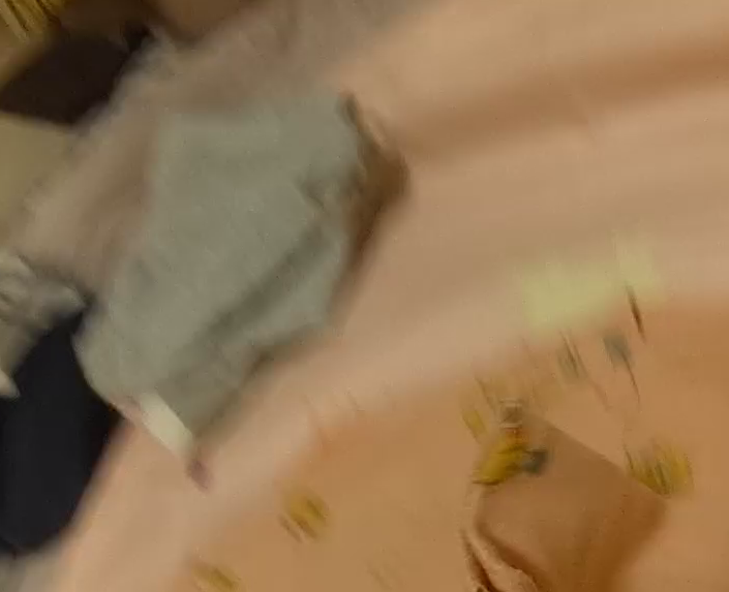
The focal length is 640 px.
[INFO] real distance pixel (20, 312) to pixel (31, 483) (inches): 11.7
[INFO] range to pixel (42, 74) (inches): 51.7
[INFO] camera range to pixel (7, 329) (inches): 31.5
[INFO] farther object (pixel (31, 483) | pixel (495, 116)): pixel (31, 483)
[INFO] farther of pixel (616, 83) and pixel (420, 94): pixel (420, 94)
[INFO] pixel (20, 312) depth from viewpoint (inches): 32.4
